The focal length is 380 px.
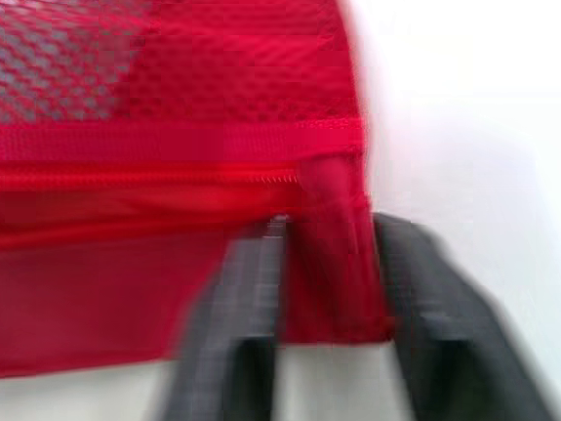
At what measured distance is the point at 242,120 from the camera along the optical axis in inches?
4.00

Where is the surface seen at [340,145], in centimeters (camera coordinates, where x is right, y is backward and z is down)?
(1.5, -9.4, -1.6)

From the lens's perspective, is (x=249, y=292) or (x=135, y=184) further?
(x=135, y=184)

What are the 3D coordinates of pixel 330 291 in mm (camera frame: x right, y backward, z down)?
(12, -88, 19)

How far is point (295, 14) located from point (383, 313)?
0.093 m

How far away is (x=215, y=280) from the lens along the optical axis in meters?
0.068

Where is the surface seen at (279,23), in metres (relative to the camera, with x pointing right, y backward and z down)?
(0.000, -0.116, -0.057)

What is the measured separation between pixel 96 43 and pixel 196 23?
0.029 metres

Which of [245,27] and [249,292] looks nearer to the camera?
[249,292]

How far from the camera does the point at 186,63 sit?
10.7 cm

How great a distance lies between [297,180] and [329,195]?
0.010 m

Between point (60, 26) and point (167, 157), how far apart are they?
0.053m

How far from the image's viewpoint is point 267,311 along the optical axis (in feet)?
0.203

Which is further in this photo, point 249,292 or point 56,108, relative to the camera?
point 56,108

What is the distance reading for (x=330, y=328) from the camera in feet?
0.292

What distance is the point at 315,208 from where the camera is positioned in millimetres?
91

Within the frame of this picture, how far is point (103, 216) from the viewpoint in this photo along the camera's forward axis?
94 mm

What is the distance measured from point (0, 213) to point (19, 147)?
0.017 metres

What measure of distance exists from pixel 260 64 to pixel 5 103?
68mm

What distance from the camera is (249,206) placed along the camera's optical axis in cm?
9.8

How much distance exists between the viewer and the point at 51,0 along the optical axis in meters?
0.110
